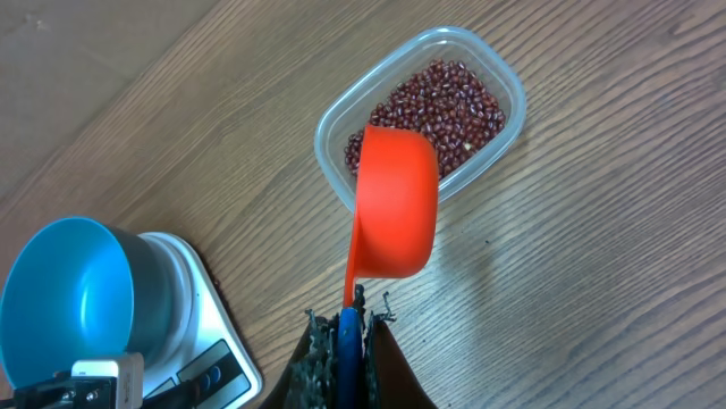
Question: Find the depth of the surface at (120, 148).
A) 48.1 centimeters
B) 87.9 centimeters
Answer: A)

Question: What's the depth of the surface at (140, 59) in this frame?
A) 83.3 centimeters
B) 48.2 centimeters
Answer: B)

Question: What's the z-distance of the surface at (535, 274) from the camera?
A) 30.4 centimeters
B) 46.6 centimeters
C) 19.9 centimeters
D) 13.0 centimeters
Answer: A)

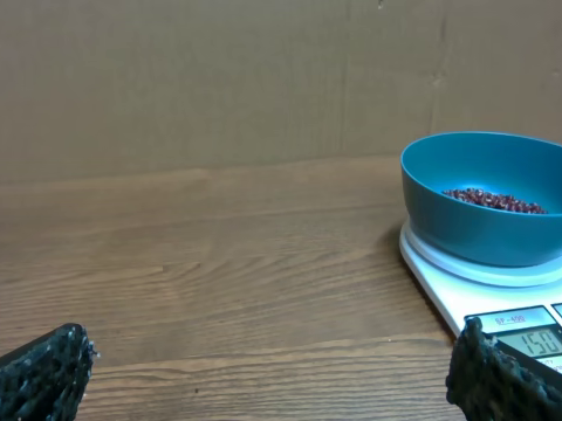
Question: Find the depth of the surface at (432, 310).
A) 48.1 centimeters
B) 70.9 centimeters
C) 32.6 centimeters
D) 22.1 centimeters
Answer: C)

Question: What's the depth of the surface at (342, 95) in this frame?
A) 143.4 centimeters
B) 91.4 centimeters
C) 58.3 centimeters
D) 37.2 centimeters
Answer: C)

Question: What's the z-distance of the surface at (529, 109) from the camera?
A) 265.3 centimeters
B) 62.4 centimeters
C) 128.6 centimeters
Answer: B)

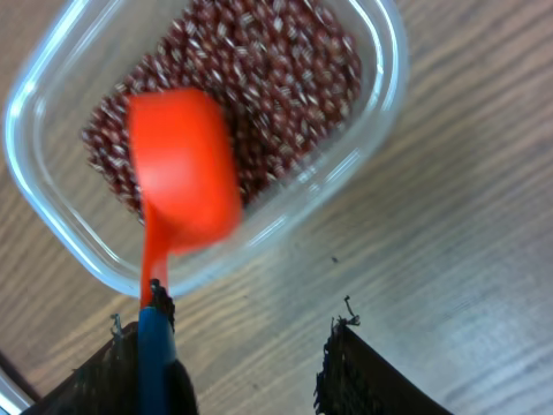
Question: Find the depth of the surface at (490, 200).
A) 20.1 centimeters
B) 9.3 centimeters
C) 43.6 centimeters
D) 94.3 centimeters
Answer: A)

Question: What's the depth of the surface at (272, 243) in this frame?
A) 22.3 centimeters
B) 47.2 centimeters
Answer: A)

Question: What's the z-distance of the surface at (392, 391) from the camera?
A) 6.4 centimeters
B) 3.3 centimeters
Answer: A)

